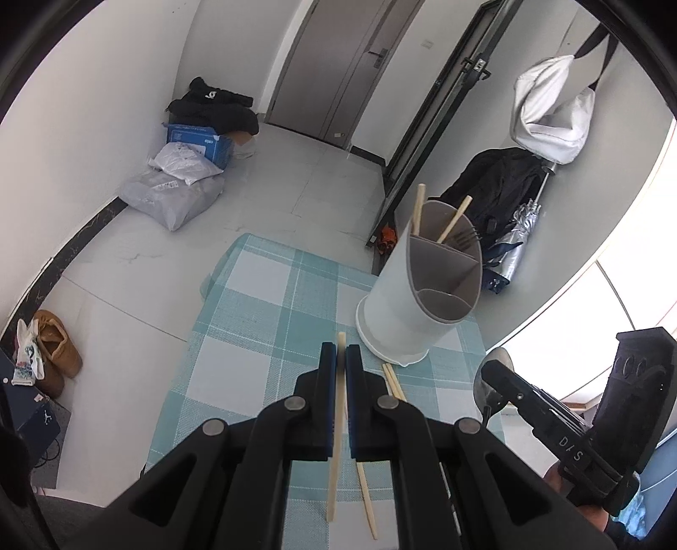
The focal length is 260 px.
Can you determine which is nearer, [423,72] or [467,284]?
[467,284]

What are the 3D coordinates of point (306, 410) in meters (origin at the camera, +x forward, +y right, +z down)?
(0.077, -0.010, 0.039)

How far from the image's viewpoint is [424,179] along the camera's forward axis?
1.123 metres

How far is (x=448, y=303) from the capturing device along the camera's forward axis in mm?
267

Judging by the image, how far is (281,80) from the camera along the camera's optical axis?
69.88 inches

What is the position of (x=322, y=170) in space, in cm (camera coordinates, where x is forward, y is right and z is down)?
(169.9, -11.3, -83.0)

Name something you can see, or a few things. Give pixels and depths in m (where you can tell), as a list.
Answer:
- pale wooden chopstick [333, 466]
- holder [402, 322]: 0.268 m
- checked tablecloth [262, 322]: 0.288 m

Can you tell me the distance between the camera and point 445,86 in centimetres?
138.0

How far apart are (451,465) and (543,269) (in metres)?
0.525

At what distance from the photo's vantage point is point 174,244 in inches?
31.80

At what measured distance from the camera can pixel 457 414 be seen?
299 millimetres

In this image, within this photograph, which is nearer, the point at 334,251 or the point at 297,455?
the point at 297,455

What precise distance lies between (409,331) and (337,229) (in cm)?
104.2

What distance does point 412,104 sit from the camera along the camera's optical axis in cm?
183.4

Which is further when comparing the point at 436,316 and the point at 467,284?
the point at 467,284

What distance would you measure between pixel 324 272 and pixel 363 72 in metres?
2.272

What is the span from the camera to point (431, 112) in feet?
5.042

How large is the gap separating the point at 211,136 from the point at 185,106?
0.681 feet
